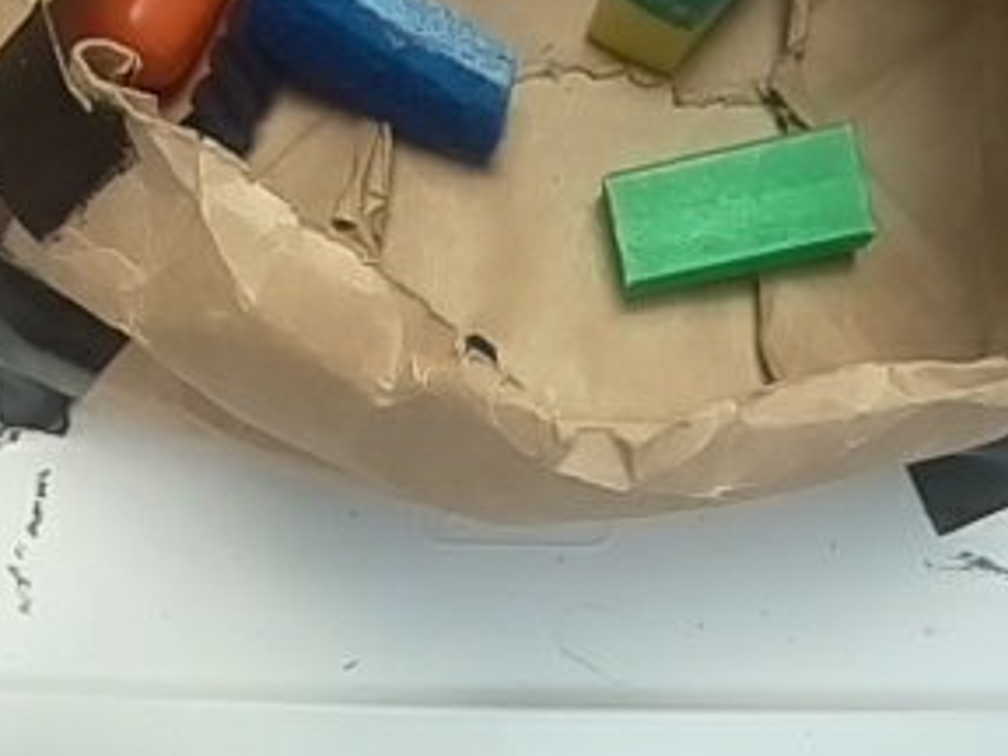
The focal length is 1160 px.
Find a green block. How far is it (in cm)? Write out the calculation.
Pixel: (743, 215)
Opposite edges: (612, 239), (869, 184)
Size in the image = √((869 − 612)² + (239 − 184)²) = 263 px
Real size ≈ 6.1 cm
Depth = focal length × real size ÷ size in the image = 1160 × 6.1 ÷ 263 = 26.9 cm
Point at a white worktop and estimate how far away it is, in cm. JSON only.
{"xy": [498, 614], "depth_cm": 28.1}
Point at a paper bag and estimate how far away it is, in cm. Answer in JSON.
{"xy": [355, 355], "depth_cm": 16.7}
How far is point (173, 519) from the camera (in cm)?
28.4
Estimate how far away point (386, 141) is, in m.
0.28
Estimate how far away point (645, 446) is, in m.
0.16
